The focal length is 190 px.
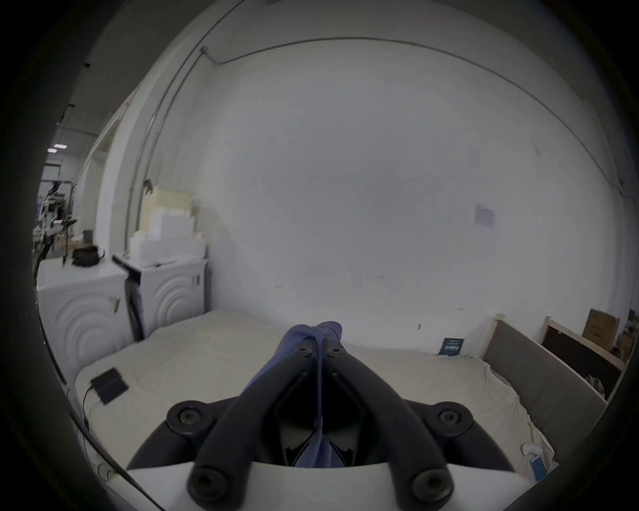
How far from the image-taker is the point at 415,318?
1077 mm

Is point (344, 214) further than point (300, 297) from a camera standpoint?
No

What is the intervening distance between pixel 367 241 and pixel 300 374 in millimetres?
1097

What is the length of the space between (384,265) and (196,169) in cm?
177.9

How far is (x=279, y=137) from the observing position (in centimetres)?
119.1

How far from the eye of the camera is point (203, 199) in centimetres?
137.8

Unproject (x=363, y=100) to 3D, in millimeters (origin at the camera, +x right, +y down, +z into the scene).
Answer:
(312, -1125, 1037)

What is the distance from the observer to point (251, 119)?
4.040 ft

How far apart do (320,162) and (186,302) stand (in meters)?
1.331

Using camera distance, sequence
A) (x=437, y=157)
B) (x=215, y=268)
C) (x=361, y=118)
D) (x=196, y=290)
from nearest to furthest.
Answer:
(x=437, y=157) → (x=361, y=118) → (x=196, y=290) → (x=215, y=268)

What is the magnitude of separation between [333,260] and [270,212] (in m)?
0.540

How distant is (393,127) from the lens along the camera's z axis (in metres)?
1.015

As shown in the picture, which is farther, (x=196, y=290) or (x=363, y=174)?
(x=196, y=290)

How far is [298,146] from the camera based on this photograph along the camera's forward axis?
1.165 metres

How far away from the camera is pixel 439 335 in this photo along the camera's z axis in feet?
3.417

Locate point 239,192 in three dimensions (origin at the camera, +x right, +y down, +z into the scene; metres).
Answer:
(-0.610, -0.483, 1.289)

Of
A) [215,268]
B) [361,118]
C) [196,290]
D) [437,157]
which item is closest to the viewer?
[437,157]

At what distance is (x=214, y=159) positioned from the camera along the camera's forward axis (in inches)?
52.44

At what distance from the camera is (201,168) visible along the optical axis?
1372mm

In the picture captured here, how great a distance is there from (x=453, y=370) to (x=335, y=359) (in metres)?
1.240

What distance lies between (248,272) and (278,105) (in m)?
1.352

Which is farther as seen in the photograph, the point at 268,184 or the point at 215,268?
the point at 215,268

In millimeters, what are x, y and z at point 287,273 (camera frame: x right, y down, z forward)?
(-221, 117, 1244)
